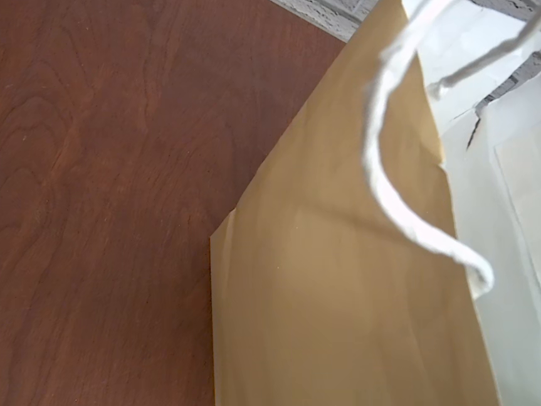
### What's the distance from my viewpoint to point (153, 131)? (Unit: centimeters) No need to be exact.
Roughly 42cm

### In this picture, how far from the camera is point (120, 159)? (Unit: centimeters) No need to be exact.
Roughly 39cm

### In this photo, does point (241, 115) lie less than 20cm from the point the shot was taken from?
No

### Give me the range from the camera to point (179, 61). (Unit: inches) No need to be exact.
Roughly 19in

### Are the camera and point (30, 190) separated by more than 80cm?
No

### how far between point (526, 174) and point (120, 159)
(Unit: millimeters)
Roughly 319mm

